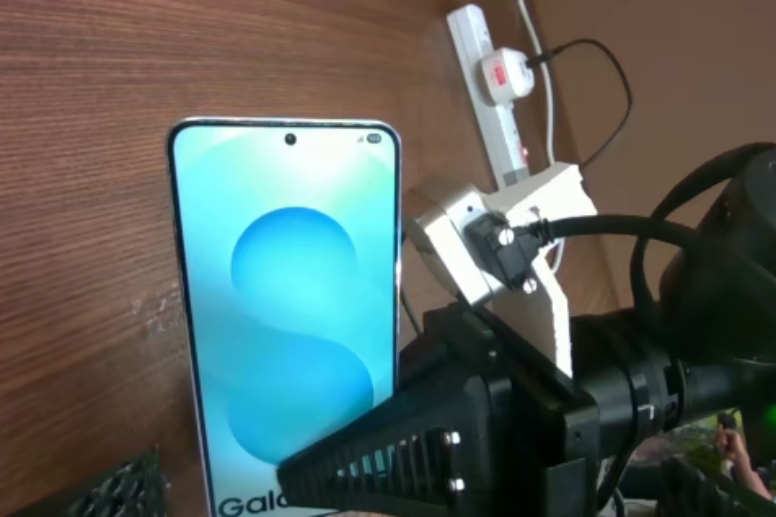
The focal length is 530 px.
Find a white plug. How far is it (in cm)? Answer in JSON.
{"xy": [509, 80], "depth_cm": 51.8}
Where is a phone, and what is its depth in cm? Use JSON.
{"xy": [284, 185], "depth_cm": 15.0}
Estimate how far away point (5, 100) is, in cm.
18.7
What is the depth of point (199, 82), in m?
0.26
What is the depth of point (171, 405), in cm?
21.6
